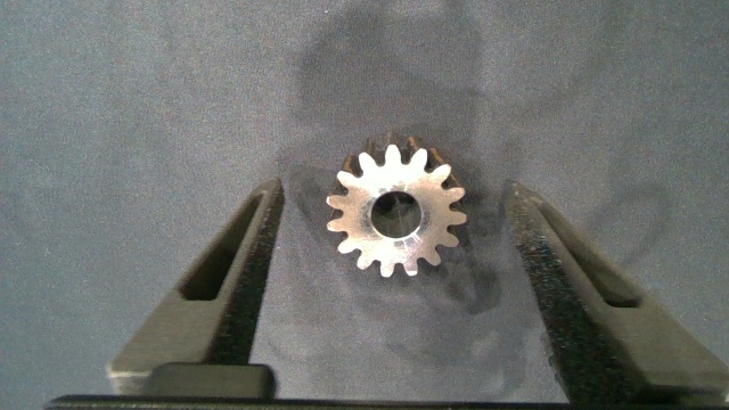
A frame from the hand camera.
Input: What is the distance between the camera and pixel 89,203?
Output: I'd say 14.2 centimetres.
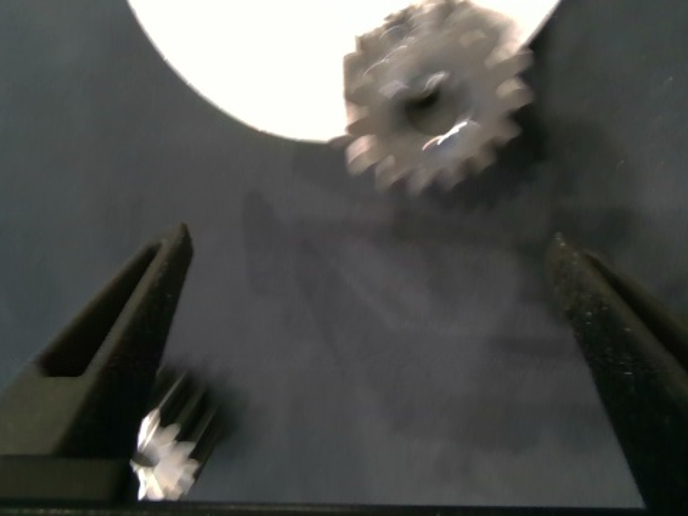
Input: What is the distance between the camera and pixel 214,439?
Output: I'd say 21.0 centimetres.
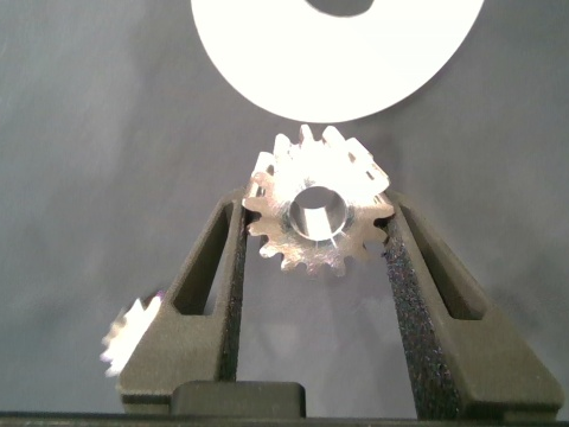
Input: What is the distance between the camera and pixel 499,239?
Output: I'd say 20.7 centimetres.
